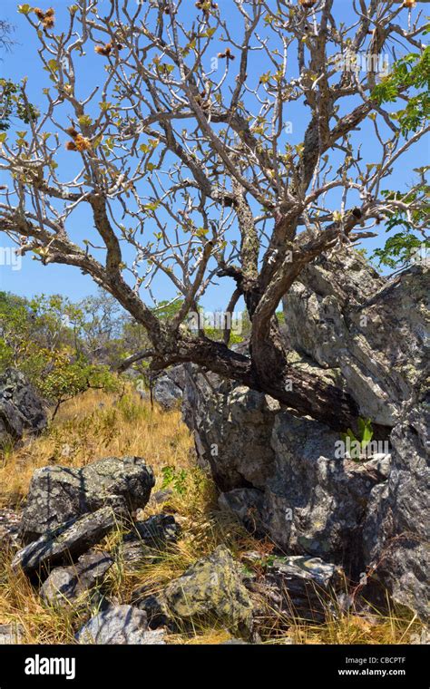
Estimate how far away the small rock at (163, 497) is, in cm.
793.4
